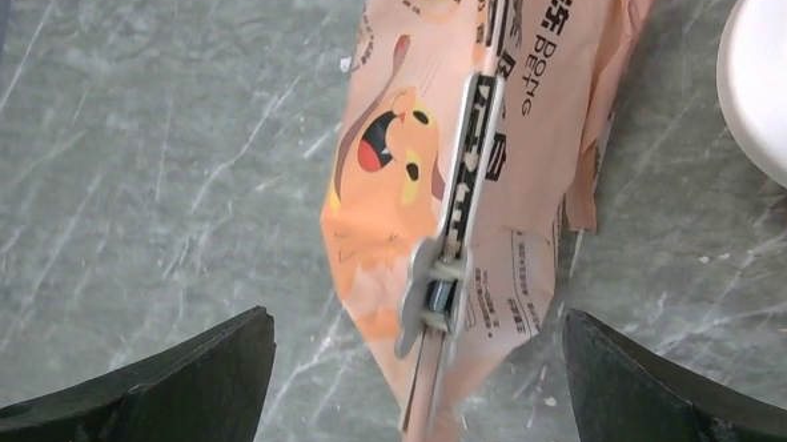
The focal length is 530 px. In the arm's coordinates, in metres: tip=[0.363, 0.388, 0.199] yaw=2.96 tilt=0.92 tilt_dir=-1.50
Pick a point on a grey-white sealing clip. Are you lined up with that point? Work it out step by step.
Grey-white sealing clip: pixel (454, 224)
Where the gripper would land if lowered vertically: (453, 307)
Error right in the image ≈ 0.000 m
Error up in the image ≈ 0.029 m
Image right, in the arm's axes = (cos(yaw), sin(yaw)) = (cos(2.96), sin(2.96)) = (-0.984, 0.181)
Image up, in the arm's axes = (-sin(yaw), cos(yaw)) = (-0.181, -0.984)
Move = error right × image right + error up × image up = 0.000 × (-0.984, 0.181) + 0.029 × (-0.181, -0.984) = (-0.005, -0.029) m
Target = tip + move = (0.363, 0.388) + (-0.005, -0.029) = (0.358, 0.359) m
Distance to move = √((-0.005)² + (-0.029)²) = 0.029 m
Lined up (within 0.02 m)? 0.029 ≥ 0.02, so no
